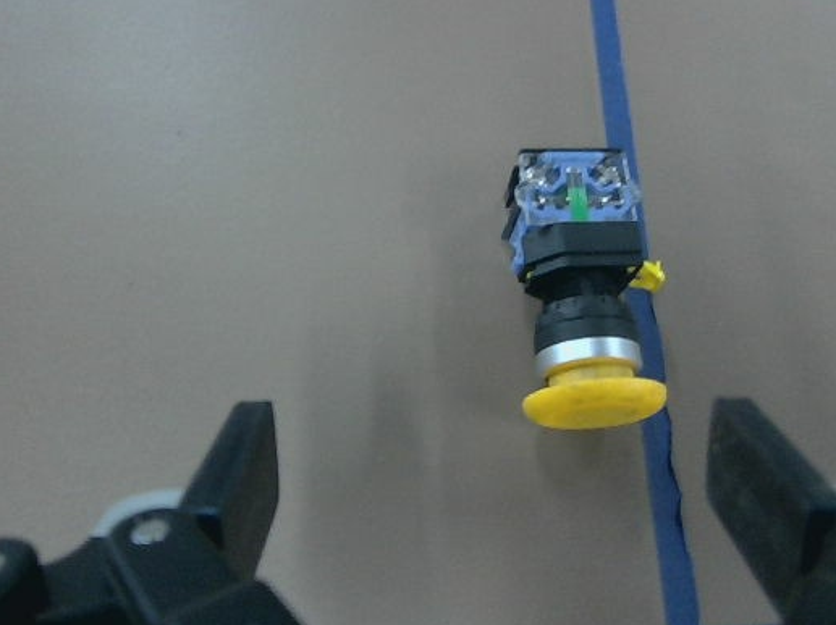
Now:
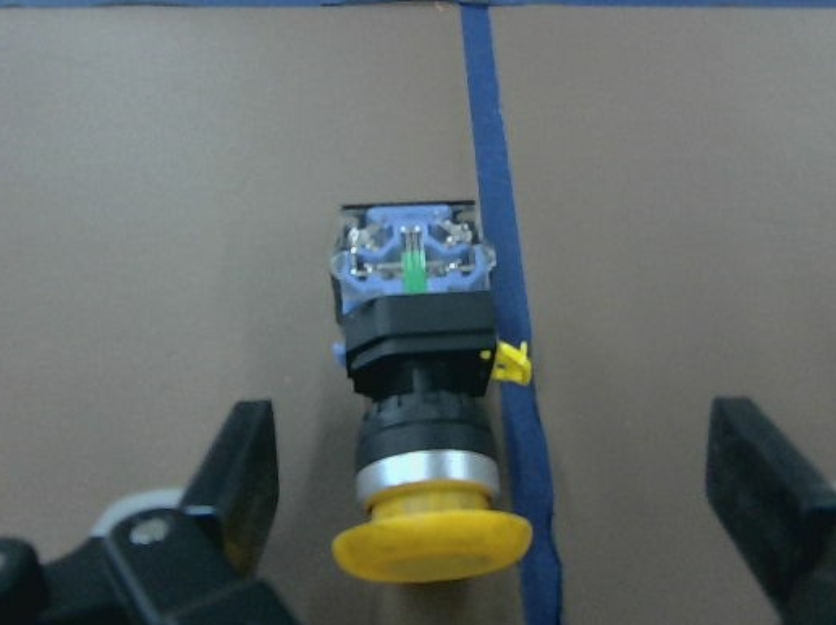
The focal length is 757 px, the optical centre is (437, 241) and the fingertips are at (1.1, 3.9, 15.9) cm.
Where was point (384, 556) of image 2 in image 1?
[562, 410]
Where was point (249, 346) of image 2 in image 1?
[434, 252]
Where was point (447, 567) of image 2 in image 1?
[602, 419]
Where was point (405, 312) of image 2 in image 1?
[575, 236]
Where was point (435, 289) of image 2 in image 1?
[595, 219]
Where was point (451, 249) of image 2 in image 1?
[605, 187]
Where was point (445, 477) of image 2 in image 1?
[606, 355]
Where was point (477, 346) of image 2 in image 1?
[629, 263]
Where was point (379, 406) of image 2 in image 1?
[557, 304]
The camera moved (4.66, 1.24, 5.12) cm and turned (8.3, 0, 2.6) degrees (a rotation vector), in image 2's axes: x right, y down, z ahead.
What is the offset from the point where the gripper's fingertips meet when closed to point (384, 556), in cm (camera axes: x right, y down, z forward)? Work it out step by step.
In image 1: (562, 410)
Lens distortion: small
With the camera's turn undone = (562, 410) rotated by (-8.3, 0, -2.6) degrees = (578, 524)
Shift in x = 578 - 384 = 194 px
Pixels from centre = 578 - 437 = 141 px
Depth = (focal length * move right - pixels from centre * move ahead) / shift = (757 * 4.66 - 141 * 5.12) / 194 = (3527.62 - 721.92) / 194 = 2805.7 / 194 = 14.5 cm
Right of the camera = (x - centre x) * depth / focal length = (384 - 437) * 14.5 / 757 = -1.0 cm
Down from the camera = (y - centre y) * depth / focal length = (556 - 241) * 14.5 / 757 = 6.0 cm
From the fingertips = (right, down, depth) - fingertips = (-1.0, 6.0, 14.5) - (1.1, 3.9, 15.9) = (-2.1, 2.1, -1.4) cm
Between the fingers? no
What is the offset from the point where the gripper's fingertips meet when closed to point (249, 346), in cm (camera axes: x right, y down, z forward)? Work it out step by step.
In image 1: (434, 252)
Lens distortion: small
With the camera's turn undone = (434, 252) rotated by (-8.3, 0, -2.6) degrees = (437, 363)
Shift in x = 437 - 249 = 188 px
Pixels from centre = 437 - 437 = 0 px
Depth = (focal length * move right - pixels from centre * move ahead) / shift = (757 * 4.66 - 0 * 5.12) / 188 = (3527.62 - 0) / 188 = 3527.62 / 188 = 18.8 cm
Right of the camera = (x - centre x) * depth / focal length = (249 - 437) * 18.8 / 757 = -4.7 cm
Down from the camera = (y - centre y) * depth / focal length = (346 - 241) * 18.8 / 757 = 2.6 cm
From the fingertips = (right, down, depth) - fingertips = (-4.7, 2.6, 18.8) - (1.1, 3.9, 15.9) = (-5.8, -1.3, 2.9) cm
Between the fingers? no
